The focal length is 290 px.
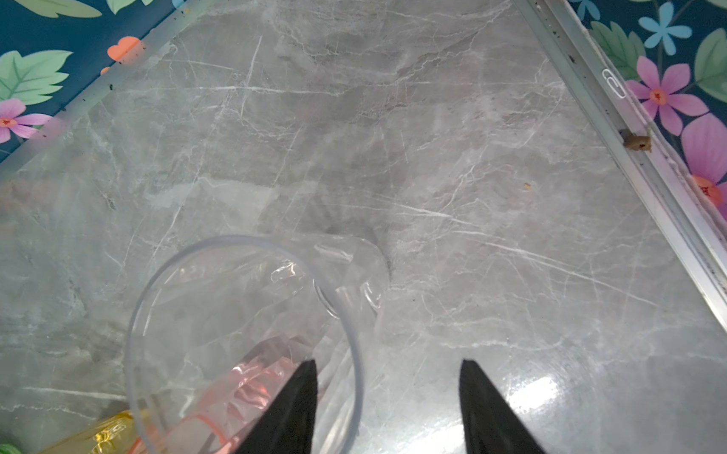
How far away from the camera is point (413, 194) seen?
21.8cm

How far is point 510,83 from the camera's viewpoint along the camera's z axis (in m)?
0.198

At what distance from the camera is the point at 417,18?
21.1cm

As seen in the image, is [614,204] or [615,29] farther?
[615,29]

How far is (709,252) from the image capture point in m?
0.206

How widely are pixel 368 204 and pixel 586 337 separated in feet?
0.591

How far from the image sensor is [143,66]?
26.9 centimetres

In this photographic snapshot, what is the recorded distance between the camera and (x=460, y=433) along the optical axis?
0.218m

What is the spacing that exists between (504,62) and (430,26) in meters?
0.061

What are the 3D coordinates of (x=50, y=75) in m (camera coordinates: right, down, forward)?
(-0.288, -0.132, 0.283)

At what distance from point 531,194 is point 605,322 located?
0.321 ft

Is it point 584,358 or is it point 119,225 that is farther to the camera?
point 119,225

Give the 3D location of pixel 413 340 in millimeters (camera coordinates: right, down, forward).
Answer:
(40, 82, 223)

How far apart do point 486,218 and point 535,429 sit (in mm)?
147

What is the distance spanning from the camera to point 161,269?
273 mm

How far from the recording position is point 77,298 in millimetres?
295

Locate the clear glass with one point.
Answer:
(206, 302)

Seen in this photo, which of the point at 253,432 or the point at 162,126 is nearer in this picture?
the point at 253,432
